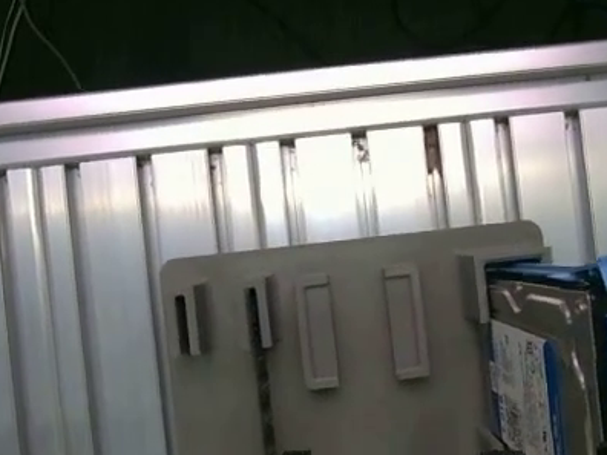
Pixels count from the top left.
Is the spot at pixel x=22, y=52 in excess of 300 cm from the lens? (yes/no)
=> No
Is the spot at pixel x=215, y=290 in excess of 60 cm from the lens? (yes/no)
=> No
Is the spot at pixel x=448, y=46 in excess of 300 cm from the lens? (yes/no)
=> No
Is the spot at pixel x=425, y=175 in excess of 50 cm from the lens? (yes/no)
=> No
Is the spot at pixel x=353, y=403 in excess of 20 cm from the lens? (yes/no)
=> Yes
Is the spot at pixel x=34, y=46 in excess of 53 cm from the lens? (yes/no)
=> Yes
